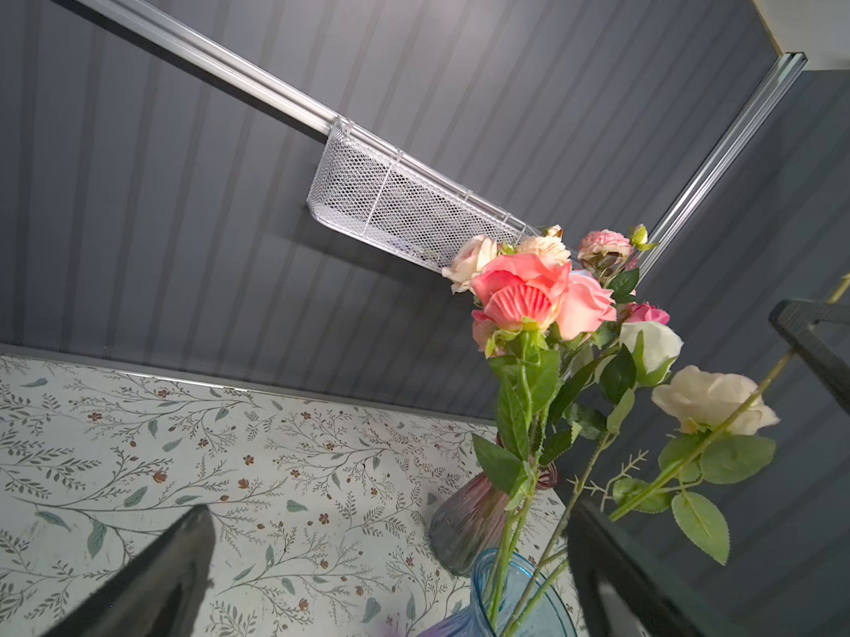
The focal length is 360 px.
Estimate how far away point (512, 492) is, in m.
0.260
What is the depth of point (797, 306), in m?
0.209
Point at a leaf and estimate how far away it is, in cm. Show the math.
Location: (699, 516)
Edge pixels: (690, 539), (719, 511)
Span in the image = √((719 - 690)² + (539 - 511)²) = 40 px
Actual span ≈ 3.4 cm
Depth = focal length · actual span / span in the image = 360 · 3.4 / 40 = 30.6 cm
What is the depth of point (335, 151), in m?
0.485
